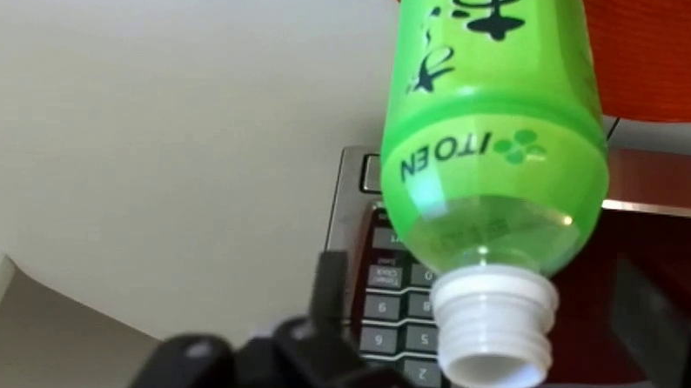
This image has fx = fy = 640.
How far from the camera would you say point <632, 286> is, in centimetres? 15.1cm.
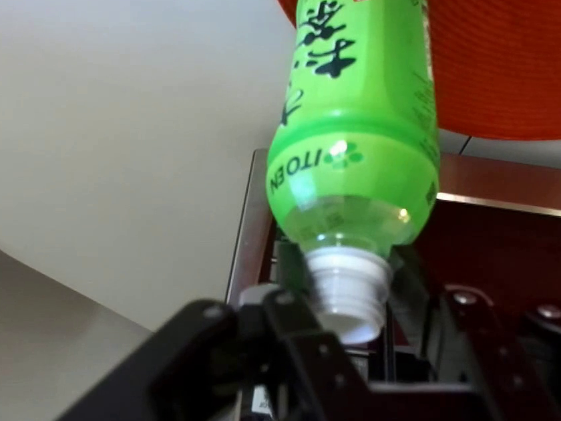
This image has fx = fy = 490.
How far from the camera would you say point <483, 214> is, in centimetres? 31.4cm.
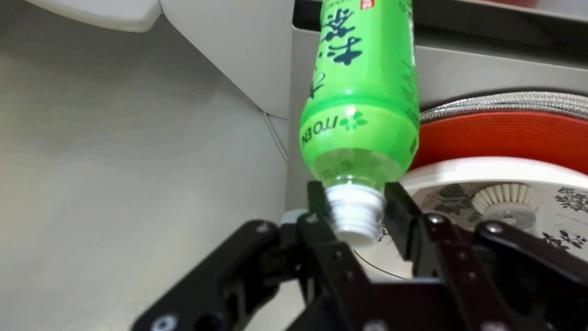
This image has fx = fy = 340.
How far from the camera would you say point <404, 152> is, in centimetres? 17.0cm.
